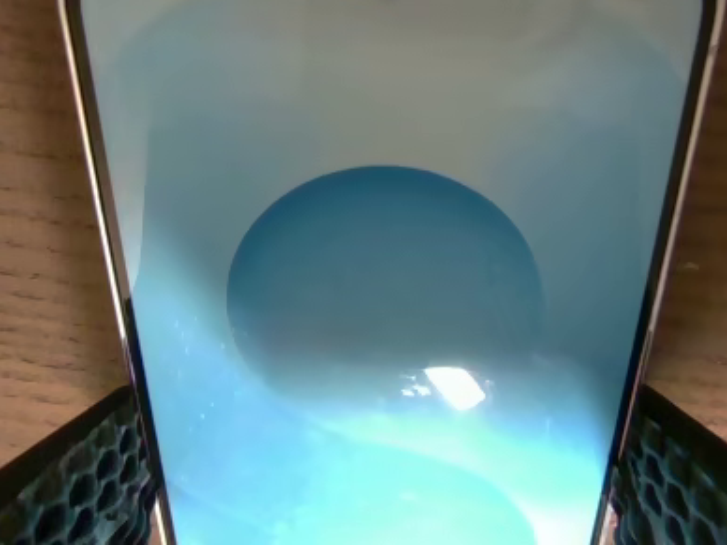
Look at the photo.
Seen from my wrist camera, is the phone located at 392,94 above or below my line, and how far?
Should be 5.4 cm up.

